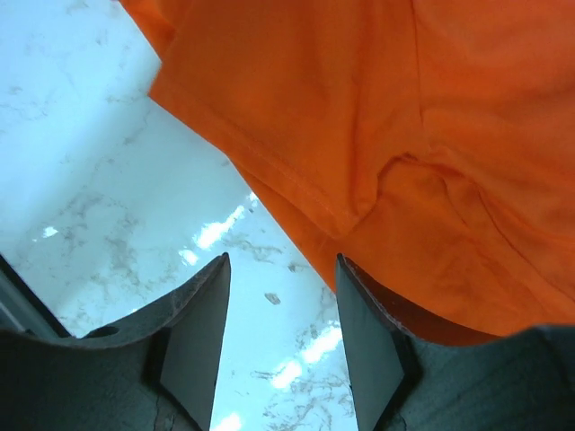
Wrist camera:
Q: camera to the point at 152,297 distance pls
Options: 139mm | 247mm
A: 247mm
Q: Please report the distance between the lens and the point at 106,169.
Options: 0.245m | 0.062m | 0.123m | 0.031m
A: 0.245m
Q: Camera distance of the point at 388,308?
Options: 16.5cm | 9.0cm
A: 9.0cm
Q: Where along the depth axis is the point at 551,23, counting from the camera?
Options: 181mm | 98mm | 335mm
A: 181mm
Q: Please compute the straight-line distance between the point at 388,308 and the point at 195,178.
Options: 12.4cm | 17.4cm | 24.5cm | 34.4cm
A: 17.4cm
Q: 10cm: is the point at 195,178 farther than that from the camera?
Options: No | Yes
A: Yes
